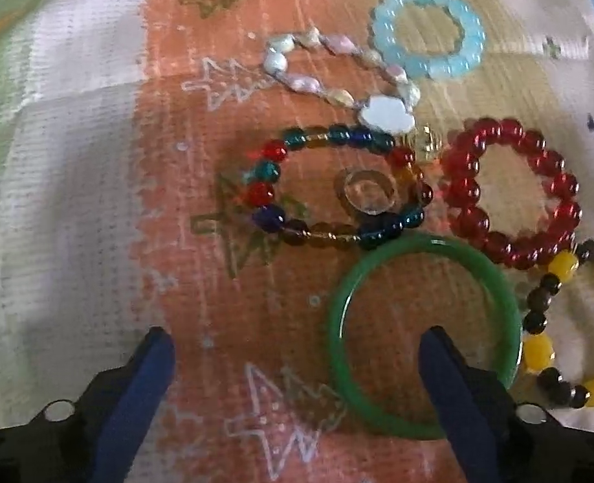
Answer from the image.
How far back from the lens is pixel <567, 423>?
roughly 120 millimeters
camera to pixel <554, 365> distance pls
roughly 129 millimeters
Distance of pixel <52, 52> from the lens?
roughly 160 millimeters
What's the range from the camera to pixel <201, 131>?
roughly 151 millimeters
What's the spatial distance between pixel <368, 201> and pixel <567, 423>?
roughly 124 millimeters
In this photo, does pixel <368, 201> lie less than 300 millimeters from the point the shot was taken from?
yep
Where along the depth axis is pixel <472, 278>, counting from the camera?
roughly 139 millimeters
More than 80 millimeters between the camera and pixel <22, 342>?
yep
